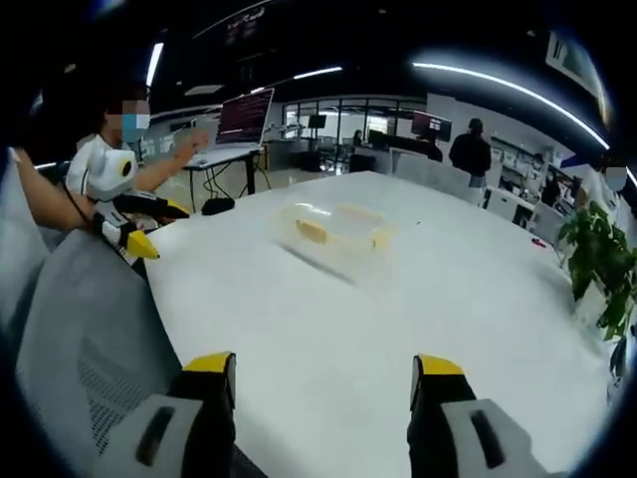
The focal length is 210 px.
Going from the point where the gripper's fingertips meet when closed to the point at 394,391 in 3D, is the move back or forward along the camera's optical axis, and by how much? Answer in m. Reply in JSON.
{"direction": "forward", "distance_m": 0.042}

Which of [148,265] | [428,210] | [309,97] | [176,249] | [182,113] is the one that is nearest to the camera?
[148,265]

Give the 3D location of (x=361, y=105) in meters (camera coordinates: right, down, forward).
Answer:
(1.089, -3.868, 4.326)

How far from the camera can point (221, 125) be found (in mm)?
747

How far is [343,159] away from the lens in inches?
188.54

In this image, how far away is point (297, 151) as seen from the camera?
476.9 cm

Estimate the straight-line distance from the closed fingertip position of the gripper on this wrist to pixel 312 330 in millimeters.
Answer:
118

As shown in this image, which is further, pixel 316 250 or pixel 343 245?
pixel 316 250

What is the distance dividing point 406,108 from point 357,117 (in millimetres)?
1304

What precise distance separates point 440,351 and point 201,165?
0.699m

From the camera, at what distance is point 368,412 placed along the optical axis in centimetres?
15.3

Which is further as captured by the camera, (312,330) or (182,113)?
(182,113)

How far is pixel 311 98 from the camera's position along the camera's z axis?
181.34 inches

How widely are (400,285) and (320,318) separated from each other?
0.468 feet

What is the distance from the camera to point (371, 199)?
668mm

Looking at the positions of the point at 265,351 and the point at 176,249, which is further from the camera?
the point at 176,249

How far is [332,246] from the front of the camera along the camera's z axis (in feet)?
0.986

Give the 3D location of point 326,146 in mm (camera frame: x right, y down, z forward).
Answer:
(186, -2715, 4773)

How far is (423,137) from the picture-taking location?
238.3 cm

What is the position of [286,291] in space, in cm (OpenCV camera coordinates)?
(-4.7, 5.2, 29.3)

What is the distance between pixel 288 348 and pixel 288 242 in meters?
0.233

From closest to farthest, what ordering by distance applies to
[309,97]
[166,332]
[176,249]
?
[166,332] → [176,249] → [309,97]

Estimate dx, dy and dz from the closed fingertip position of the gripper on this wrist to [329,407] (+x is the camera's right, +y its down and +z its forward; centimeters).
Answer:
(-0.2, 8.7, 3.1)

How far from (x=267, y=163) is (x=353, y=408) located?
5.080 m

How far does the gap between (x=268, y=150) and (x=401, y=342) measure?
4994 mm

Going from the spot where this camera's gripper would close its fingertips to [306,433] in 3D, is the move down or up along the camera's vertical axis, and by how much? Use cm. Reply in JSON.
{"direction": "down", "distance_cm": 10.2}

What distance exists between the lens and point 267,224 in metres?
0.475
